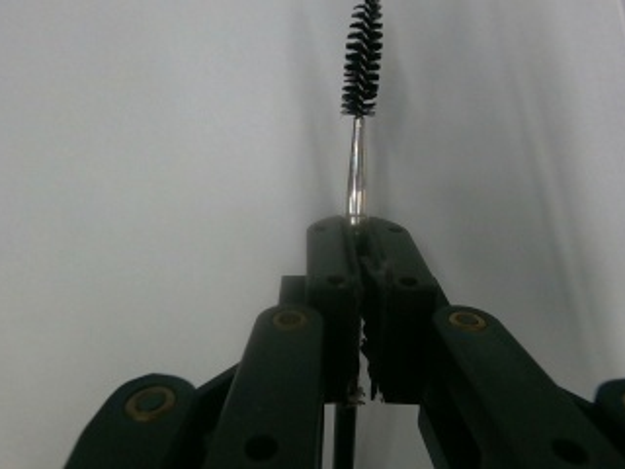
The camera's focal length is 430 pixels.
Question: Where along the depth axis is the thin brush @ (362, 67), counting from the camera?
Answer: around 9.2cm

Question: The spot at pixel (57, 210) is how far from the camera?
Answer: around 11.8cm

Question: Checking: how far is the spot at pixel (428, 319) from my camera right now?
Answer: around 7.5cm

Question: Quick one: depth of the spot at pixel (53, 243)?
Answer: around 11.8cm

Question: How far does the camera sit from the spot at pixel (551, 55)?
Answer: around 12.1cm

Question: The spot at pixel (274, 61) — depth?
Answer: around 11.7cm

Question: Depth to the spot at pixel (459, 30), please.
Answer: around 11.9cm

Question: I want to know how far the spot at pixel (569, 112) is from the camera.
Answer: around 12.3cm

